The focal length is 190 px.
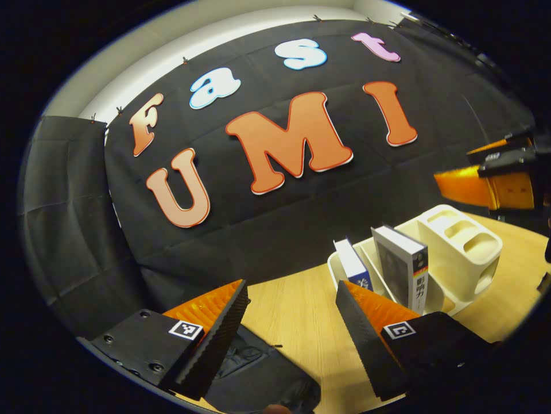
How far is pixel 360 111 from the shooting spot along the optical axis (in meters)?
0.521

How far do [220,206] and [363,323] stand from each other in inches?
25.01

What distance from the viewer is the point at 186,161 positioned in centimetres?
63.3

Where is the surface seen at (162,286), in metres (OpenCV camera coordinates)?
(-0.632, 0.483, 0.785)

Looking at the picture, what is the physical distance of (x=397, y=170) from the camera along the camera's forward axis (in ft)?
1.856

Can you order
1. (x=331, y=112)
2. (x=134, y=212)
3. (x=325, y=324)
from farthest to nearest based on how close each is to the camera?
(x=134, y=212), (x=331, y=112), (x=325, y=324)

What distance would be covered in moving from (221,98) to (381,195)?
735 millimetres

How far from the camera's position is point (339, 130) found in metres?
0.546

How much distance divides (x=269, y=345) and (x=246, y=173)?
1.985 ft

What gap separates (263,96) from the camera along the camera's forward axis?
542 mm

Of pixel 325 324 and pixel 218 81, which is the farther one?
pixel 218 81

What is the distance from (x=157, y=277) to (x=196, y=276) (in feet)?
0.869

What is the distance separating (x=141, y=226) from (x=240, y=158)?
63.7cm

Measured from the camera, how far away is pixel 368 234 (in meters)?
0.636

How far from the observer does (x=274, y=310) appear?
0.531m

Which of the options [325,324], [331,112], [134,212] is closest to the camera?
[325,324]

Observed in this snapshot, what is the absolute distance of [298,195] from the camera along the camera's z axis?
615 mm

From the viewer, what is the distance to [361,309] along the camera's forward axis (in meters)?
0.092

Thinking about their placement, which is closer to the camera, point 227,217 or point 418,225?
point 418,225

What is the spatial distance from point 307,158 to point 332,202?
19.6 cm

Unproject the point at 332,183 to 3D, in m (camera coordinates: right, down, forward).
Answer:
(0.192, -0.090, 0.593)

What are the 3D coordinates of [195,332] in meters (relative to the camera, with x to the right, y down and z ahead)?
(-0.040, 0.067, 0.062)

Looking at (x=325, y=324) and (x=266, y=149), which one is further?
(x=266, y=149)
